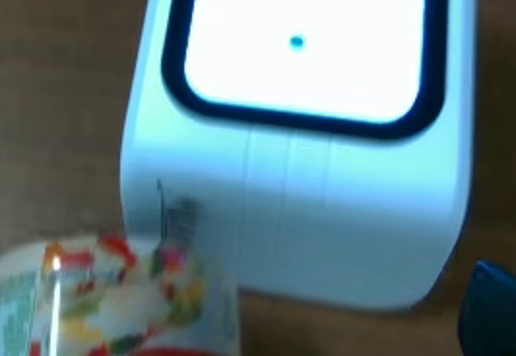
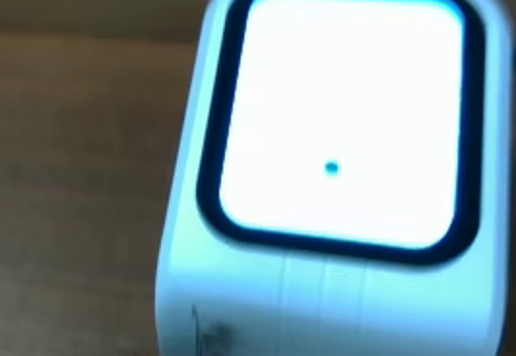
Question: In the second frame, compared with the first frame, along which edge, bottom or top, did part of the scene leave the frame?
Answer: bottom

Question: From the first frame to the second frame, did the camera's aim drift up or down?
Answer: up

